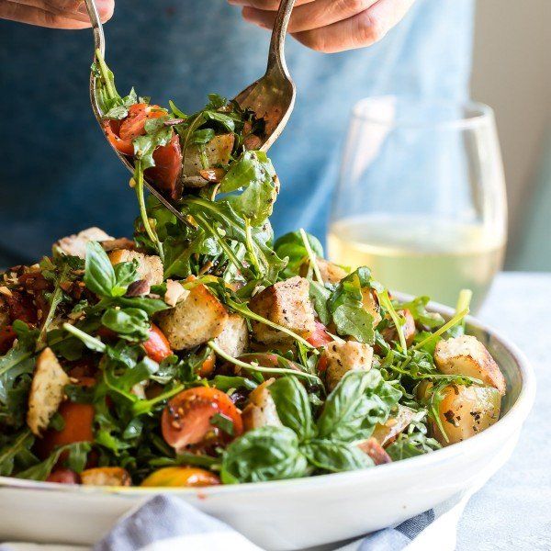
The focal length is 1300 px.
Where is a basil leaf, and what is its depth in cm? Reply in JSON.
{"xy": [264, 456], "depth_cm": 43.7}
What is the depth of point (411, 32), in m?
1.034
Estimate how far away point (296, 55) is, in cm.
91.4
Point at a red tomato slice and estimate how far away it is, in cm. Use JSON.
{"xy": [197, 419], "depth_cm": 45.7}
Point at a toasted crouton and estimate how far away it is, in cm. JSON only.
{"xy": [45, 391], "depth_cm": 46.4}
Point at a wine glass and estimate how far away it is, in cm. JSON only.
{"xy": [421, 196], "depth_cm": 80.2}
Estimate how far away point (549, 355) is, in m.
0.725
